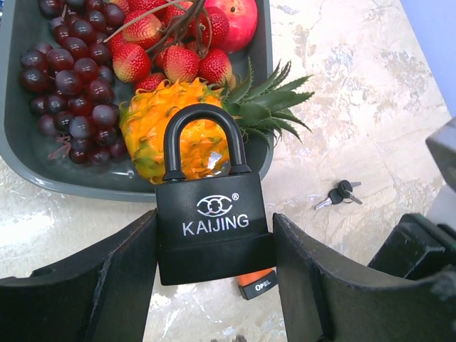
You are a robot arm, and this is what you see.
Q: Would a 4 centimetres slot accommodate the black padlock at (214, 236) widthwise? Return a boolean.
A: false
Q: Could you tell me how long the black padlock at (214, 236) is in the real world?
A: ~8.5 centimetres
Q: How far do you reckon the black padlock at (214, 236) is from the dark fruit bowl at (26, 149)?
A: ~21.7 centimetres
